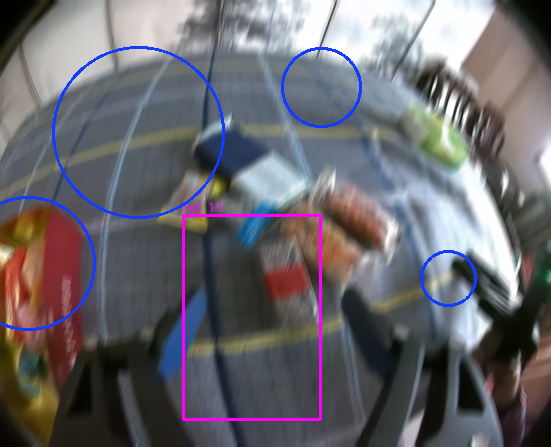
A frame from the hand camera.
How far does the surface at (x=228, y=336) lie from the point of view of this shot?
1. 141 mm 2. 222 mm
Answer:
1. 141 mm
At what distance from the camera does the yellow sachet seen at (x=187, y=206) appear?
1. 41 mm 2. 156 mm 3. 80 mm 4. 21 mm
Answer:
2. 156 mm
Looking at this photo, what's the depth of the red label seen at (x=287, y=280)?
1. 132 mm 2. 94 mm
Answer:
1. 132 mm
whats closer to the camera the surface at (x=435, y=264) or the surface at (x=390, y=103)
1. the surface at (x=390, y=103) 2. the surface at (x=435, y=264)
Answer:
2. the surface at (x=435, y=264)
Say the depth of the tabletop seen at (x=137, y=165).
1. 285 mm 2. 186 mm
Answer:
2. 186 mm
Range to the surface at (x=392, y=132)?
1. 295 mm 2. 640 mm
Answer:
1. 295 mm
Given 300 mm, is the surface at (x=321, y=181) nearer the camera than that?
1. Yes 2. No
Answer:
1. Yes
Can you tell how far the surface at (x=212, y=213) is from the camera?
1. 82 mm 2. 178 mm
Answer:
2. 178 mm
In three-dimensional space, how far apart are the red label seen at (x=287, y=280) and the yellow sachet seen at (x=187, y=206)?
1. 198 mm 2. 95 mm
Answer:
2. 95 mm
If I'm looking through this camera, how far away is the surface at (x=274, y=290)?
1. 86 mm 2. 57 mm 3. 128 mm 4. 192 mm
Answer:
3. 128 mm
